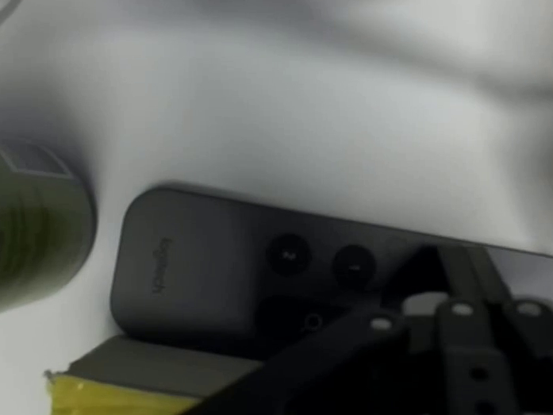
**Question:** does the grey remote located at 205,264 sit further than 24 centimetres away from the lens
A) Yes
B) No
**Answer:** B

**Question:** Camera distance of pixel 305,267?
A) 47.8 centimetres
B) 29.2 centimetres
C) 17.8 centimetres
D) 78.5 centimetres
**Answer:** C

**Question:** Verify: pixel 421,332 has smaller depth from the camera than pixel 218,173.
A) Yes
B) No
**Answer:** A

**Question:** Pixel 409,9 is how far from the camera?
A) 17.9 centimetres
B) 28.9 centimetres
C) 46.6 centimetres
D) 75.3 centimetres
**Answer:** A

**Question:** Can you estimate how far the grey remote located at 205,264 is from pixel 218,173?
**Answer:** 2.8 centimetres.

